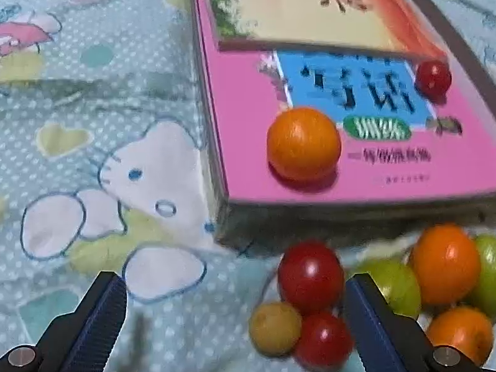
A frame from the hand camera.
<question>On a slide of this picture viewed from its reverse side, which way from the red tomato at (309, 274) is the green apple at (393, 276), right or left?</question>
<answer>left</answer>
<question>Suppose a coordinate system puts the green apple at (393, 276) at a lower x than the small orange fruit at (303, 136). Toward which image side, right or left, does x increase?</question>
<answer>left</answer>
